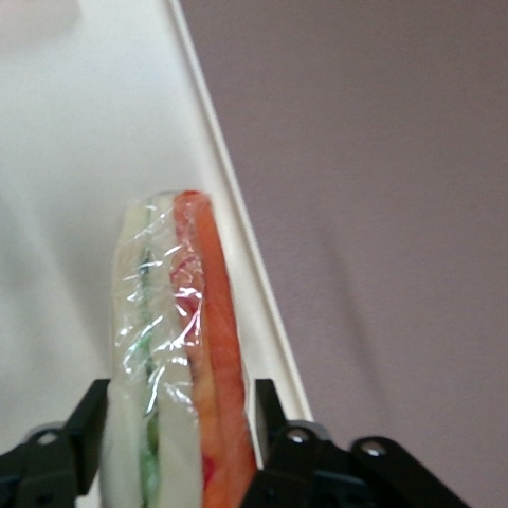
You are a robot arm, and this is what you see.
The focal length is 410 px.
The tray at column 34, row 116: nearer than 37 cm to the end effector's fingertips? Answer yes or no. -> Yes.
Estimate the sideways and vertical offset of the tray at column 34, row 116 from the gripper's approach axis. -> Left by 7.9 cm and up by 11.5 cm.
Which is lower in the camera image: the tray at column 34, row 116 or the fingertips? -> The fingertips.
